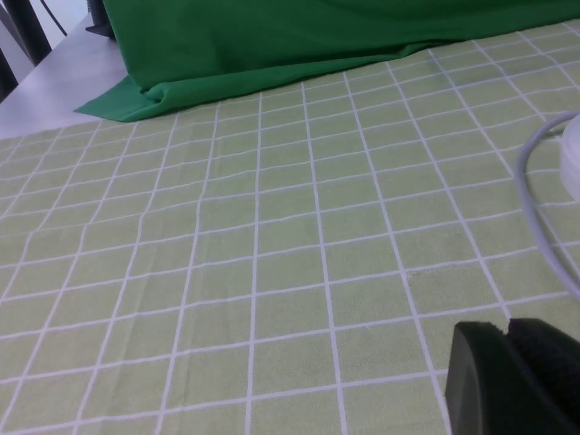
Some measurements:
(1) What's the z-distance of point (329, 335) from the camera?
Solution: Estimated at 30.6 cm.
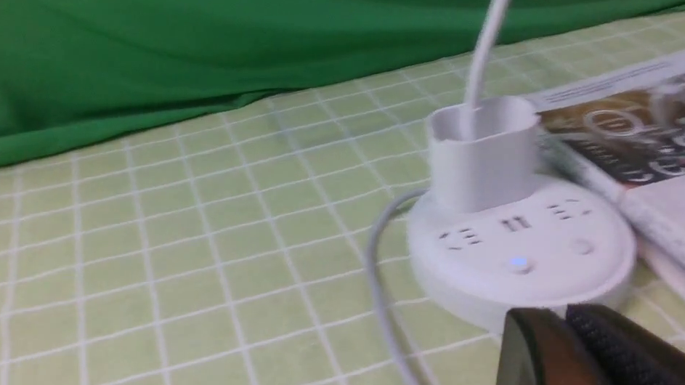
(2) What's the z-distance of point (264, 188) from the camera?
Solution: Estimated at 51.7 cm.
